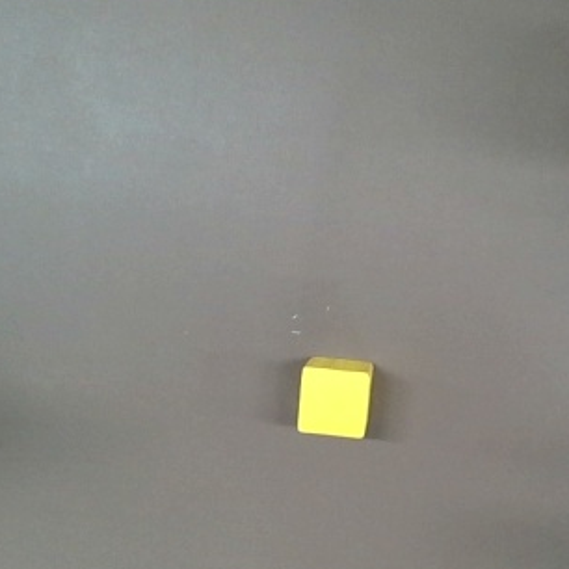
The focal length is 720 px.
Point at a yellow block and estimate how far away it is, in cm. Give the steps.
Pixel: (335, 398)
Opposite edges: (298, 393), (372, 401)
Size in the image = √((372 − 298)² + (401 − 393)²) = 74 px
True size ≈ 5.4 cm
Distance from the camera = focal length × true size ÷ size in the image = 720 × 5.4 ÷ 74 = 52.5 cm
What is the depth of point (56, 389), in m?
0.595
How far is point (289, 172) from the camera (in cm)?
55.1
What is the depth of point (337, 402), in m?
0.519
